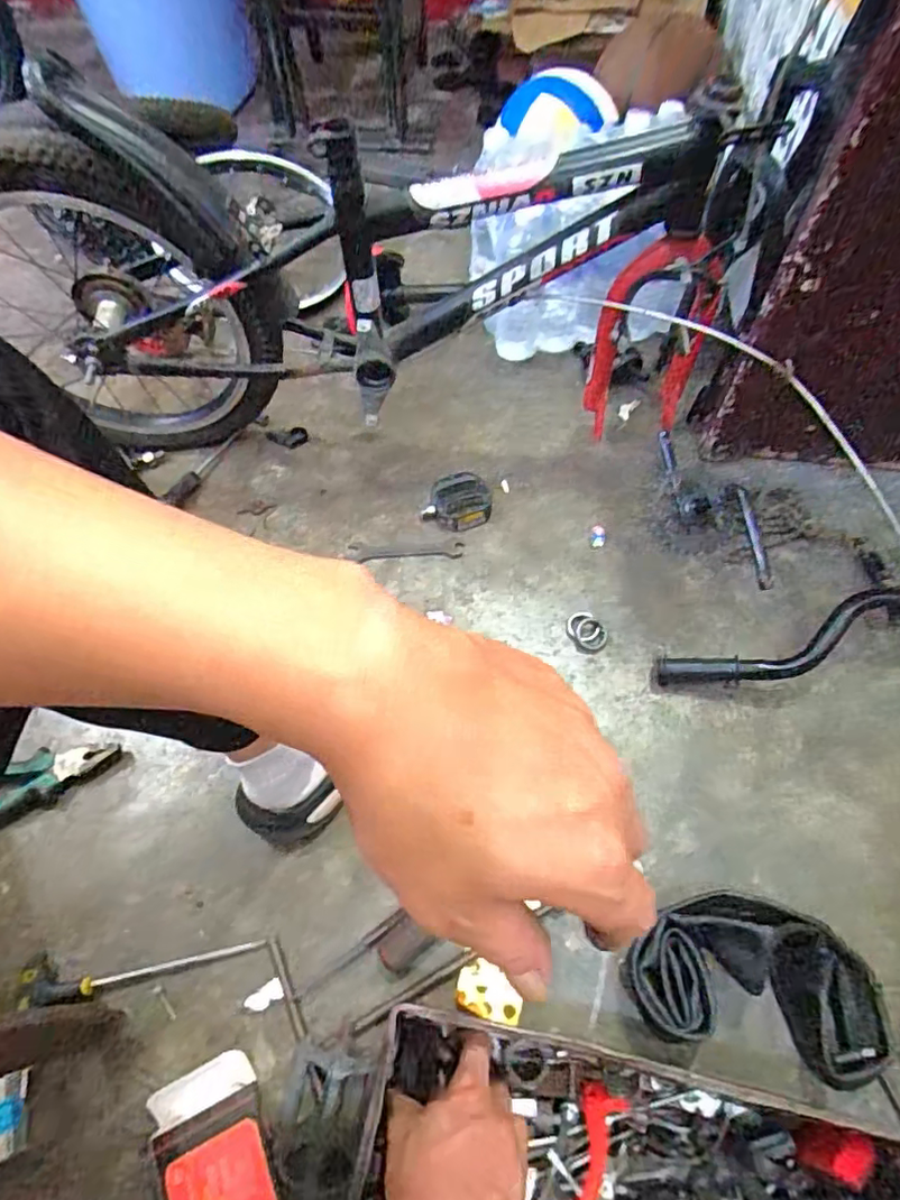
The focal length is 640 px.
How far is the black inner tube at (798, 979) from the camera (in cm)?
52.6
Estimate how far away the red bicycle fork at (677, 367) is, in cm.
78.1
